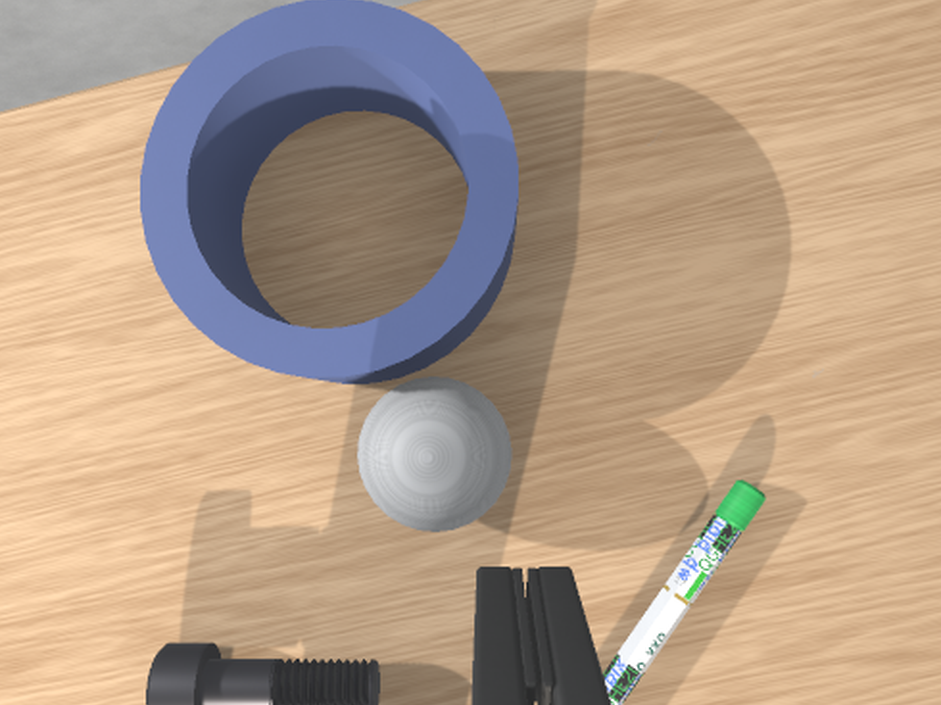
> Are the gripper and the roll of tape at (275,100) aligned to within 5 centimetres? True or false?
False.
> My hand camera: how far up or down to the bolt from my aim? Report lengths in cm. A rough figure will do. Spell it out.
Nine centimetres down.
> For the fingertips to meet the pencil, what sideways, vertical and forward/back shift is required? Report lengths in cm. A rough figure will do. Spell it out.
Five centimetres to the right, eight centimetres down, seven centimetres forward.
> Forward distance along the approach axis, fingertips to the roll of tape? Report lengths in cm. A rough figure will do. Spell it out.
Fourteen centimetres.
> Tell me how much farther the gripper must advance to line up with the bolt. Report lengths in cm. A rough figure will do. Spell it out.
Six centimetres.
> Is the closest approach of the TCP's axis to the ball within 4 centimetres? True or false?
True.
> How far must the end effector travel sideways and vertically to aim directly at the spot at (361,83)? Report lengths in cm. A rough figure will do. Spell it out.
Four centimetres to the left, six centimetres up.
